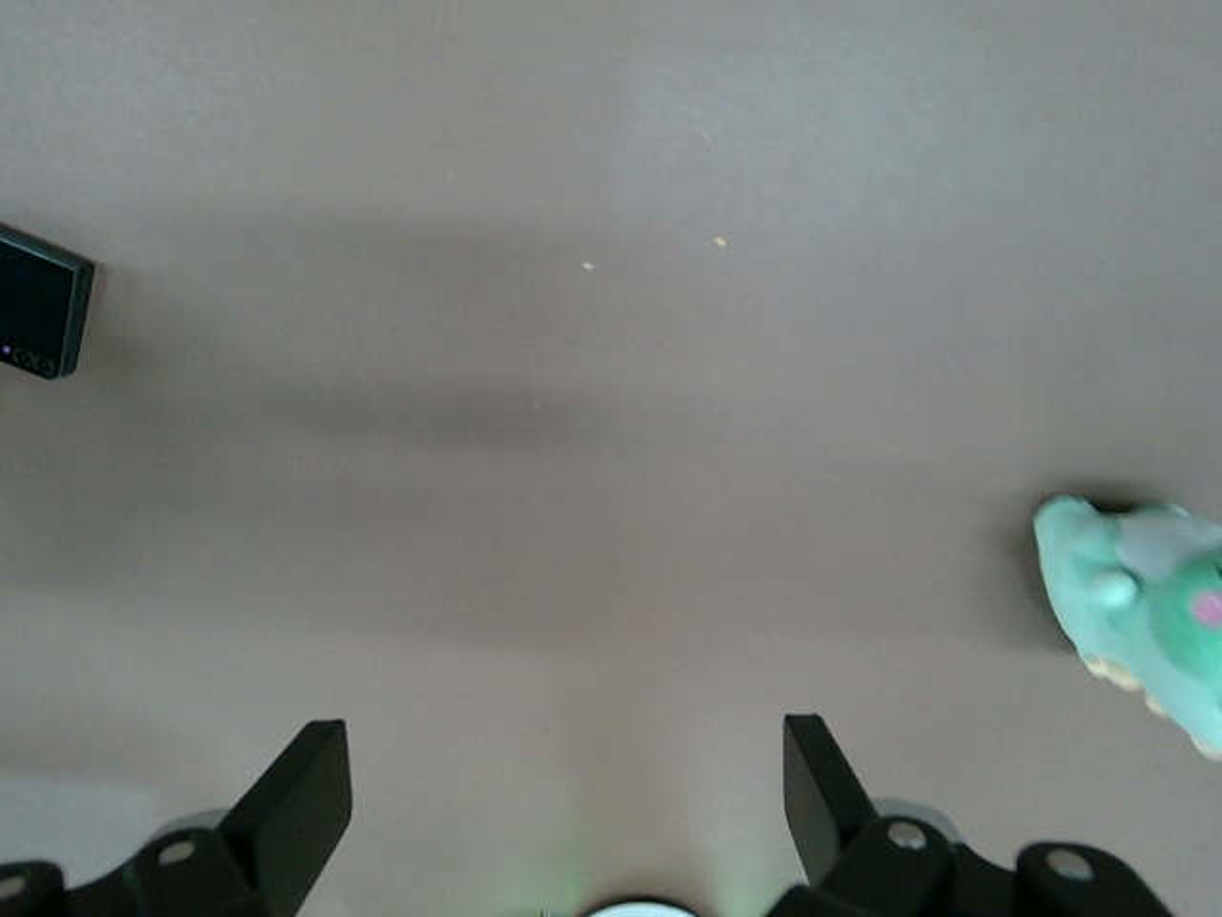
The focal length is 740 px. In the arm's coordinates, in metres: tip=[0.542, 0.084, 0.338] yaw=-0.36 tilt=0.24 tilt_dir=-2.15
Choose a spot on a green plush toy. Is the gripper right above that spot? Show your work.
Green plush toy: pixel (1146, 612)
Where the gripper would land: (620, 374)
Error right in the image ≈ 0.303 m
Error up in the image ≈ -0.115 m
Image right, in the arm's axes = (cos(yaw), sin(yaw)) = (cos(-0.36), sin(-0.36)) = (0.936, -0.352)
Image up, in the arm's axes = (-sin(yaw), cos(yaw)) = (0.352, 0.936)
Move = error right × image right + error up × image up = 0.303 × (0.936, -0.352) + (-0.115) × (0.352, 0.936) = (0.243, -0.214) m
Goal = tip + move = (0.542, 0.084) + (0.243, -0.214) = (0.785, -0.130) m
Distance to move = √(0.243² + (-0.214)²) = 0.324 m
Lined up (within 0.02 m)? 0.324 ≥ 0.02, so no
